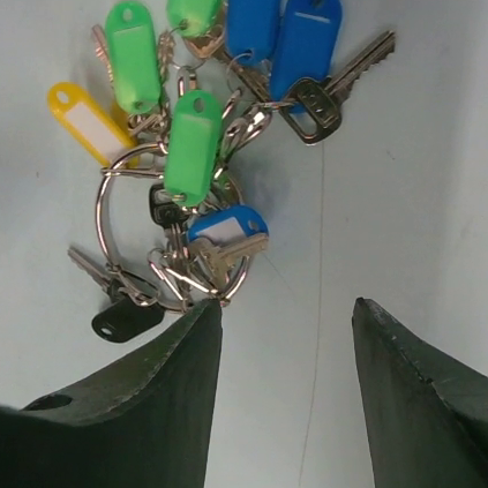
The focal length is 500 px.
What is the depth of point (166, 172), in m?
0.214
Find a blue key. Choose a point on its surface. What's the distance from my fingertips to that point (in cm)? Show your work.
Where the fingertips would meet: pixel (287, 309), depth ≈ 14.9 cm
Blue key: pixel (314, 8), depth ≈ 18.7 cm
Ahead = object depth - fingertip depth = 18.7 - 14.9 = 3.8 cm
Right of the fingertips ≈ 1.0 cm
Down from the fingertips ≈ -10.9 cm
Distance = sqrt(ahead^2 + right^2 + down^2) = sqrt(3.8^2 + 1.0^2 + (-10.9)^2) = 11.6 cm
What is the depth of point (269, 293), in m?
0.231
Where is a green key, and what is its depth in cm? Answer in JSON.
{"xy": [130, 34], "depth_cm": 21.5}
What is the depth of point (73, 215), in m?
0.258
